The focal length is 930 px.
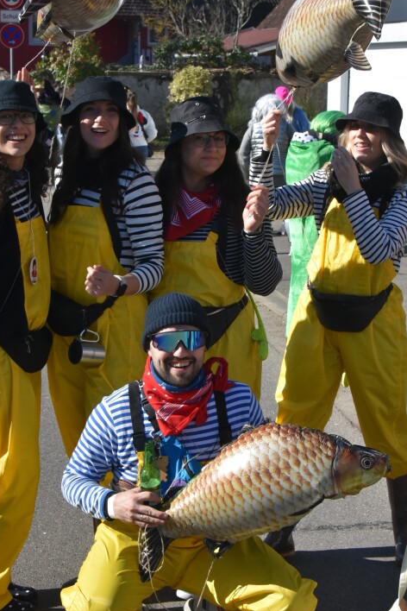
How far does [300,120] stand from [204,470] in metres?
4.72

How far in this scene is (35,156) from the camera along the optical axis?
3601 mm

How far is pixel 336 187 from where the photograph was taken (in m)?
3.70

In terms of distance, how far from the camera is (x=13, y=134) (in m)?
3.41

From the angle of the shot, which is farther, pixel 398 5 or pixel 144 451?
pixel 398 5

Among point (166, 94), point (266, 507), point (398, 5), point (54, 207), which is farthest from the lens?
point (166, 94)

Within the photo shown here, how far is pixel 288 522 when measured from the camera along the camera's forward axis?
8.86ft

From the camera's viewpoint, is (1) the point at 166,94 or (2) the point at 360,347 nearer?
(2) the point at 360,347

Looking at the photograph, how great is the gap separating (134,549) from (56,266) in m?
1.17

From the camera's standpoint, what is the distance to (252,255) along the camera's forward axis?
3.70m

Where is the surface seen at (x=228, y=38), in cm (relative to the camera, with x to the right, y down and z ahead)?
(80, -869, 3008)

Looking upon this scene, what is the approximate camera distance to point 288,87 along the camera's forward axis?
3656 mm

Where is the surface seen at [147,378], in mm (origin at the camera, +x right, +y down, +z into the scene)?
(-188, 246, 3136)

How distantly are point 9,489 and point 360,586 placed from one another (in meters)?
1.51

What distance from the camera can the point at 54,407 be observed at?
3823mm

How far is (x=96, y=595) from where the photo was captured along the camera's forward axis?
3052mm

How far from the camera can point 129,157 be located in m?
3.68

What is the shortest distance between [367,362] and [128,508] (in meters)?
1.32

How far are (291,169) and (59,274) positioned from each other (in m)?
2.42

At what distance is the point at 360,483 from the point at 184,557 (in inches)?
32.3

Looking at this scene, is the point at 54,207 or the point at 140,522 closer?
the point at 140,522

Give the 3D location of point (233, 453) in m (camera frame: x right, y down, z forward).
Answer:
(0.09, 0.43, 2.70)

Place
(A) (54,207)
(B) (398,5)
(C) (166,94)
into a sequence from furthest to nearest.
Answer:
(C) (166,94), (B) (398,5), (A) (54,207)
